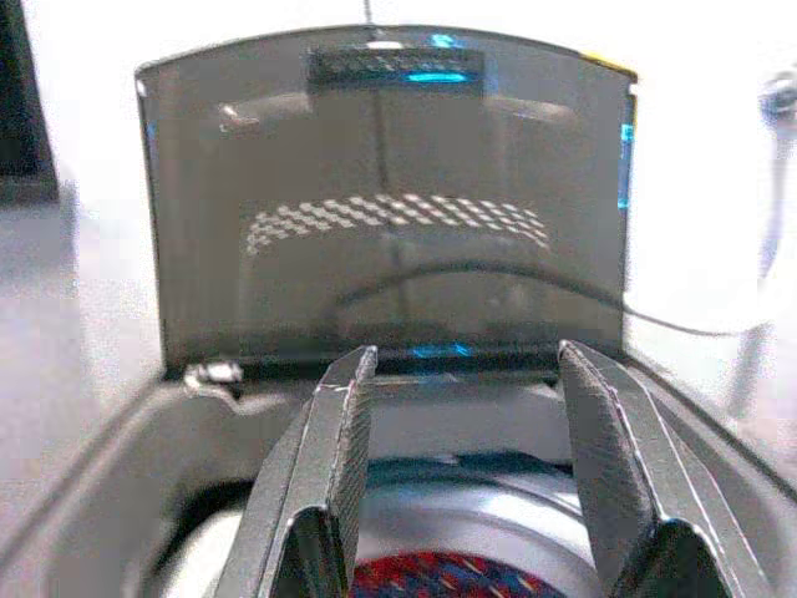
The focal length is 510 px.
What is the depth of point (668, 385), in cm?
39.9
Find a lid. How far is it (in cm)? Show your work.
Pixel: (400, 189)
Edge pixels: (152, 200), (625, 184)
Apparent size = √((625 − 152)² + (200 − 184)²) = 473 px
Actual size ≈ 40.8 cm
Distance from the camera = focal length × actual size / apparent size = 510 × 40.8 / 473 = 44.0 cm
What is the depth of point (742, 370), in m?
0.620
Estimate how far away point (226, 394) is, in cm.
41.3
